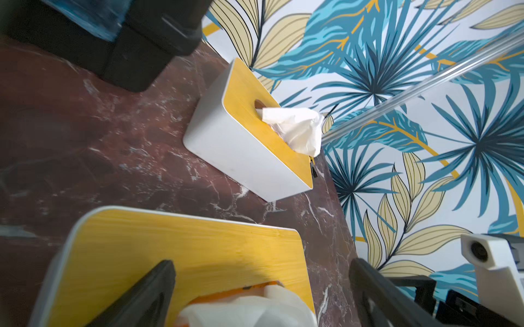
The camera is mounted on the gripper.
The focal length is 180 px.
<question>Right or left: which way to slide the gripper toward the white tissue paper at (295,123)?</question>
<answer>right</answer>
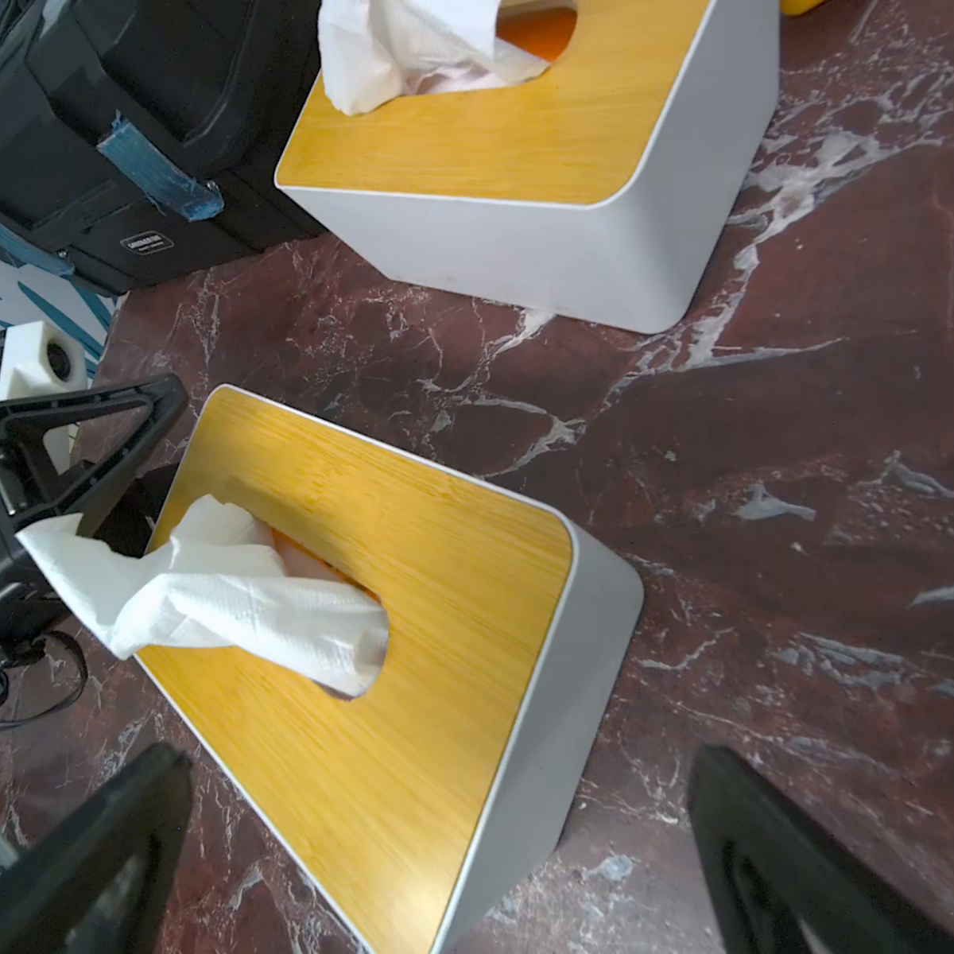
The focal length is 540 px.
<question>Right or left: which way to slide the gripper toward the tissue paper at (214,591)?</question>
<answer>left</answer>
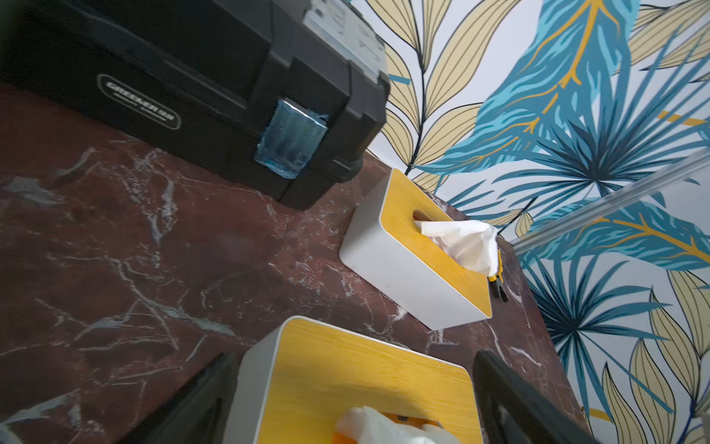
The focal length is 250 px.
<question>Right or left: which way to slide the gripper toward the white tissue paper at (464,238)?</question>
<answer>right</answer>
